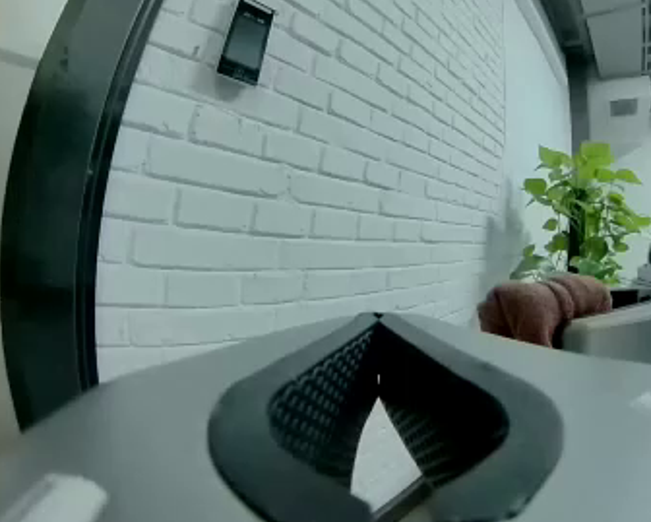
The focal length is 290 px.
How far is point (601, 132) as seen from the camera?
7.887 feet

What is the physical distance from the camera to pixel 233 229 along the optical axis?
497 mm

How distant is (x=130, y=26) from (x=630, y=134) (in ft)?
15.076

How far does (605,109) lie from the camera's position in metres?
2.304

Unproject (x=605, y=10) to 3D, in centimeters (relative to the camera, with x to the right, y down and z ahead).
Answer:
(250.5, -209.6, 122.5)

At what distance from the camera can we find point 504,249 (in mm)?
1295

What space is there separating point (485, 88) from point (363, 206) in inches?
34.58

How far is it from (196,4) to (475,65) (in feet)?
3.486

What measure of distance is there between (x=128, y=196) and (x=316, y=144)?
0.345 m

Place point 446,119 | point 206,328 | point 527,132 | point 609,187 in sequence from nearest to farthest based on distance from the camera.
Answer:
point 206,328, point 446,119, point 609,187, point 527,132

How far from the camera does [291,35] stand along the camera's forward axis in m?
0.457

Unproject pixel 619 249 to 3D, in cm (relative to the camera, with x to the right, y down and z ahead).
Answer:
(120.4, 3.8, 87.8)

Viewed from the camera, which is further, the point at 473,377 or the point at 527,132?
the point at 527,132

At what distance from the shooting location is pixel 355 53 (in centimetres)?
55.0

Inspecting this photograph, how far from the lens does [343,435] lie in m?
0.103

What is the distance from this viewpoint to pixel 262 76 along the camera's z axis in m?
0.452

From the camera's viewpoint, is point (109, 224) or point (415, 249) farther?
point (415, 249)

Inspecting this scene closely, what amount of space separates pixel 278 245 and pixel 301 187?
118 millimetres

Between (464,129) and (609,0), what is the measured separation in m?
2.526

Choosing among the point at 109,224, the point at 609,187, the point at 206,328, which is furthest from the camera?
the point at 609,187

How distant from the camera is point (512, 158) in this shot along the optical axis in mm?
1230

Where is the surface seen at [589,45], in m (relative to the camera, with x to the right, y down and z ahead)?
(3.099, -2.354, 1.923)

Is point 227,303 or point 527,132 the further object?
point 527,132
